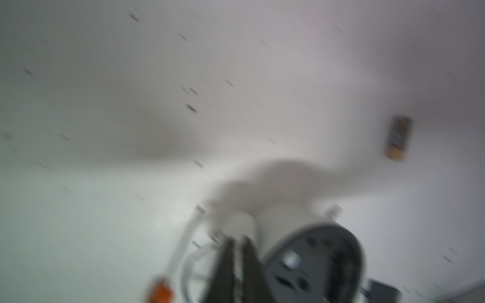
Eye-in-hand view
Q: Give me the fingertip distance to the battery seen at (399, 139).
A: ~229 mm.
